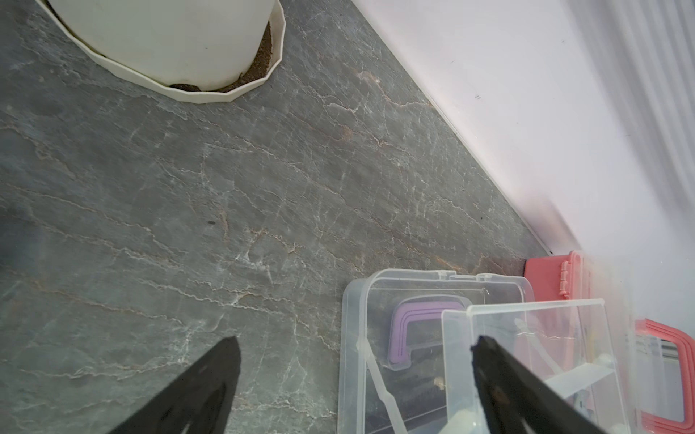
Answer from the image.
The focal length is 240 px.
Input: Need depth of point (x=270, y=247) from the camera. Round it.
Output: 21cm or so.
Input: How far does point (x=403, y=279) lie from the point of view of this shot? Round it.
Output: I'd say 28cm.
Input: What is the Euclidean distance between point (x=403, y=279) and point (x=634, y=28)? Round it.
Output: Approximately 35cm.
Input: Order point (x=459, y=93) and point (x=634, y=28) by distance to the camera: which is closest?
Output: Point (x=634, y=28).
